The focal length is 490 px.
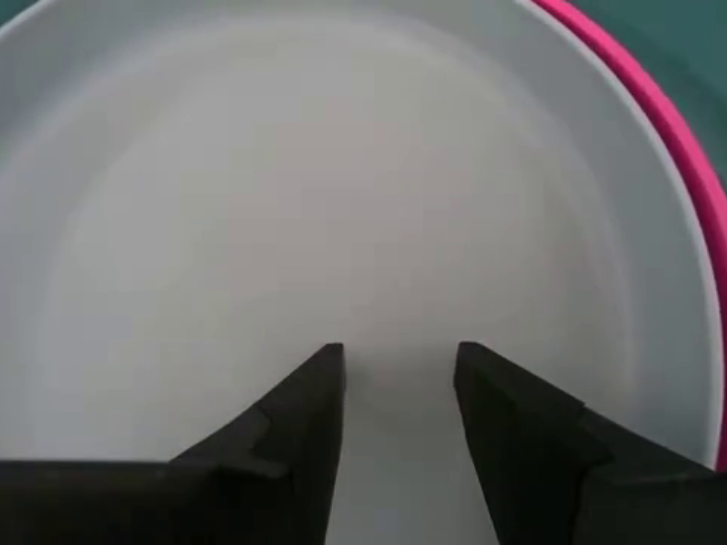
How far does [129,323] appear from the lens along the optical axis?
130 mm

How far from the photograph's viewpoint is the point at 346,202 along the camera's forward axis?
12.9 cm

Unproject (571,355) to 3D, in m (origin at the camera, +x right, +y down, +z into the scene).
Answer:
(0.048, 0.019, 0.113)

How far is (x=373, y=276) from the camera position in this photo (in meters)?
0.125

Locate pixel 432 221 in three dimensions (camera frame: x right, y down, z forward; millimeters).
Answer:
(17, -13, 125)

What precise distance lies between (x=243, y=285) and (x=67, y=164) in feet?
0.211

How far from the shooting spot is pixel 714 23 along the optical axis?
0.400 ft

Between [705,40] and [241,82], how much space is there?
0.120m

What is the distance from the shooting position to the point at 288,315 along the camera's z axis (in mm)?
126

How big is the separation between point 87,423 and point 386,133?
0.355 feet

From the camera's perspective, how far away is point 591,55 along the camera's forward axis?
0.368 feet

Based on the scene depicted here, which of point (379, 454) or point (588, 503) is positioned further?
point (379, 454)

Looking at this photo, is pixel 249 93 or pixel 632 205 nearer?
pixel 632 205

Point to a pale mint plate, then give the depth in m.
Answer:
[394,317], 0.122 m

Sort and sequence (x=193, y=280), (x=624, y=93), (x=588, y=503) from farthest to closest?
(x=193, y=280) > (x=624, y=93) > (x=588, y=503)

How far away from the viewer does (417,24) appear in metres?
0.129

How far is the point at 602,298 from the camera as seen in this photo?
0.113 meters

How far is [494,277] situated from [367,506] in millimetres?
62
